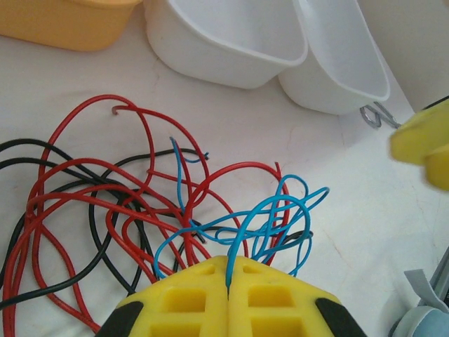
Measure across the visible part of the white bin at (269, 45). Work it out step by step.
Actual size ≈ 15.6 cm
Opposite edges: (150, 44), (306, 44)
Apparent size = 306 - 150 = 156 px
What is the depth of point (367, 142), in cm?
41.9
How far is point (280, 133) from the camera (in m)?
0.316
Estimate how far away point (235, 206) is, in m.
0.247
